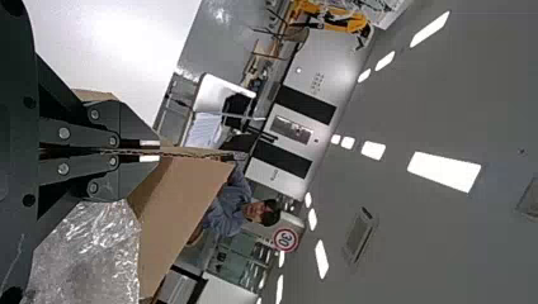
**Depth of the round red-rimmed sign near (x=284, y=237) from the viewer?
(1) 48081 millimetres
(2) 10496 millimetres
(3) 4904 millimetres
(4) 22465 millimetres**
3

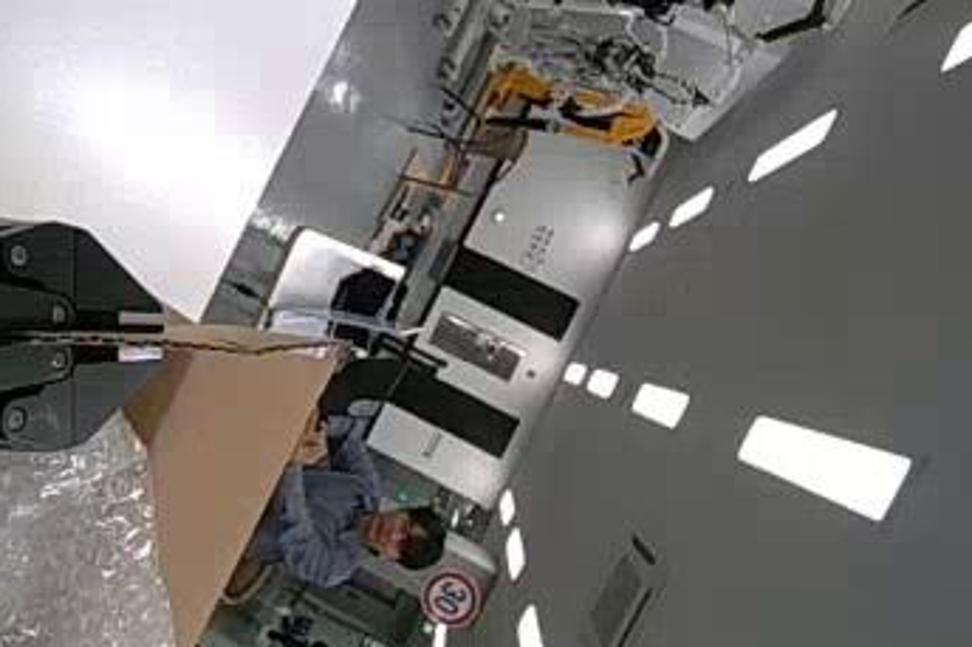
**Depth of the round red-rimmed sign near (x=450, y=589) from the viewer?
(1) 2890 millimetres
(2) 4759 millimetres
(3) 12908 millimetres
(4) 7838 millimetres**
2

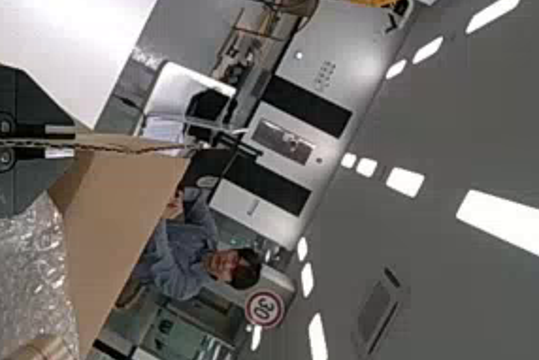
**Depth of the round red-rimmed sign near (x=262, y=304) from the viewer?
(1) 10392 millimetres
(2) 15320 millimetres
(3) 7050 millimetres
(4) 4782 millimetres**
4

